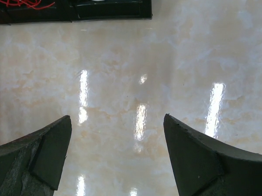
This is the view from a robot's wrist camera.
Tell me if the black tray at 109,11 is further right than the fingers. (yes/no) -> No
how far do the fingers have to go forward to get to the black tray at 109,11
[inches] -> 6.0 in
